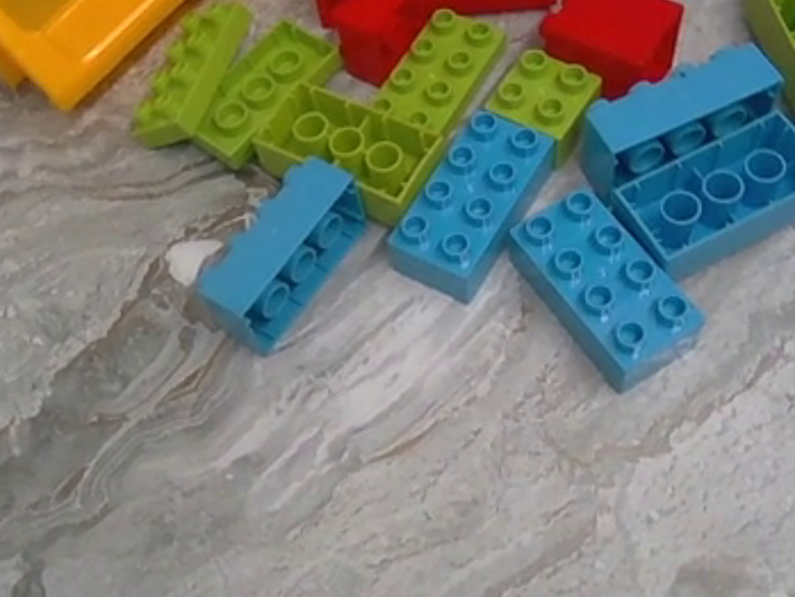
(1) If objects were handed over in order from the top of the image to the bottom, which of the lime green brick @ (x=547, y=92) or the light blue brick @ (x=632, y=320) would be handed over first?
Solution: The lime green brick.
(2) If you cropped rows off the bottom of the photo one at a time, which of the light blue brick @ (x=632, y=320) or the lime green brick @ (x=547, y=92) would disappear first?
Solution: The light blue brick.
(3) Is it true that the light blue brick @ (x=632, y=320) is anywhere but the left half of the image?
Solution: Yes.
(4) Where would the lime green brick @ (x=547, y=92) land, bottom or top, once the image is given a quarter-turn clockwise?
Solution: Bottom.
